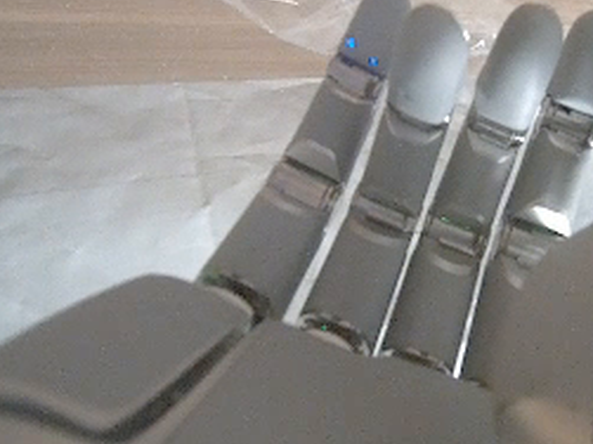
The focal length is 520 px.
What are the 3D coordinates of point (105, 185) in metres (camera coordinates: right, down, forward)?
(-0.148, -0.027, 0.501)

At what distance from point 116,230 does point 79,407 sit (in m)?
0.45

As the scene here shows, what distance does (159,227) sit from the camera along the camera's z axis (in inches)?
19.74

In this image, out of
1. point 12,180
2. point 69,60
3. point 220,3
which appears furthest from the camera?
point 12,180

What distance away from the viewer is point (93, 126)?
50.7 centimetres

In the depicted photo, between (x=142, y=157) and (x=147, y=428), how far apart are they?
18.21 inches

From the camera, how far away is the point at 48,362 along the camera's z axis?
7.1 cm

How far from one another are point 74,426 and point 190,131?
47.1 cm

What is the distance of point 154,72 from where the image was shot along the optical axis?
48.8 cm

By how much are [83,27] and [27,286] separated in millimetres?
206

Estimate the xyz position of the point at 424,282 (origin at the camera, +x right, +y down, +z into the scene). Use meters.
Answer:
(0.028, 0.012, 0.111)

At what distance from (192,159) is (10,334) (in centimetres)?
18.3

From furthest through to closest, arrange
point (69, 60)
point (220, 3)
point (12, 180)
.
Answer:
1. point (12, 180)
2. point (69, 60)
3. point (220, 3)

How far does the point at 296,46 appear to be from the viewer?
442 millimetres

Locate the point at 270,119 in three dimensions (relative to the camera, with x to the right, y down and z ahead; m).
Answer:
(-0.018, -0.091, 0.538)

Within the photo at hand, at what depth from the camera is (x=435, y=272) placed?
111mm

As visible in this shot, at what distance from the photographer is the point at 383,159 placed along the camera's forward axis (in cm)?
11.4

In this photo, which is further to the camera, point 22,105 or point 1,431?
point 22,105

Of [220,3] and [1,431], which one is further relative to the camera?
[220,3]

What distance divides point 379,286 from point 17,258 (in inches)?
17.12

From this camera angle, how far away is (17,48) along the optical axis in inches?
15.98

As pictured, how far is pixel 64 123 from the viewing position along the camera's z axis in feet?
1.65

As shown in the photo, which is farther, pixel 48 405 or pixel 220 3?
pixel 220 3
